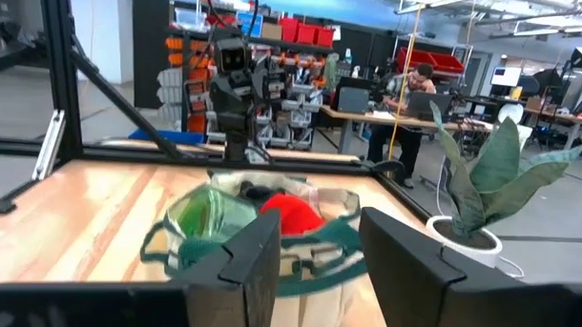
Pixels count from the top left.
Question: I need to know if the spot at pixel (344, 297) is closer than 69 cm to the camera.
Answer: yes

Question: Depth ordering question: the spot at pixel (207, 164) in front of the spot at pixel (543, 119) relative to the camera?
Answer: yes

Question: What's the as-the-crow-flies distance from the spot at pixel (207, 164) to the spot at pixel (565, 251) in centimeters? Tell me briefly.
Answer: I get 296.6 cm.

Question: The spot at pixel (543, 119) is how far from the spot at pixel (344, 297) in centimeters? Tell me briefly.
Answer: Straight line: 618.0 cm.

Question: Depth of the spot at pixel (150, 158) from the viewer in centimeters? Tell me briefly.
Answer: That's 71.0 cm.

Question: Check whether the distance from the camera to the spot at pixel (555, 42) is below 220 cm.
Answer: no

